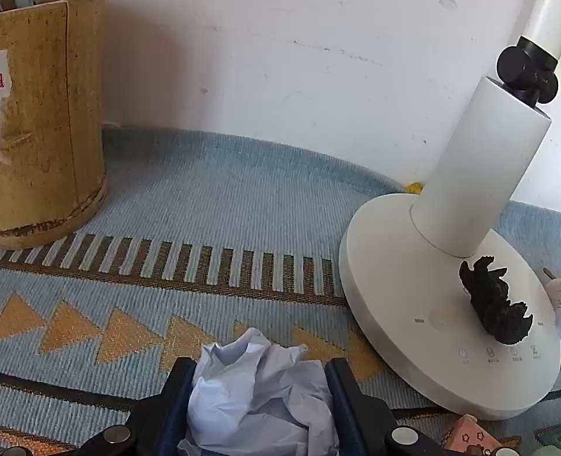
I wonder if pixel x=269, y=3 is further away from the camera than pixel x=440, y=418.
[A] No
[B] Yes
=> B
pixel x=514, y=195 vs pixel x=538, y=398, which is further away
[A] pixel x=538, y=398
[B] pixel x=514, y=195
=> B
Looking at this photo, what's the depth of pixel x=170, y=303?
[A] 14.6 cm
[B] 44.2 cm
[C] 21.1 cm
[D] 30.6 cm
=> A
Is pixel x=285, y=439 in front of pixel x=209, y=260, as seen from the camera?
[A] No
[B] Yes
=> B
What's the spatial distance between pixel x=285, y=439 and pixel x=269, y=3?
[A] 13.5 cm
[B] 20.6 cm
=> B
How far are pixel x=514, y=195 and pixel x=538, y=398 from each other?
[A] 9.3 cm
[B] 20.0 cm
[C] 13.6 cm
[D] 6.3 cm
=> B
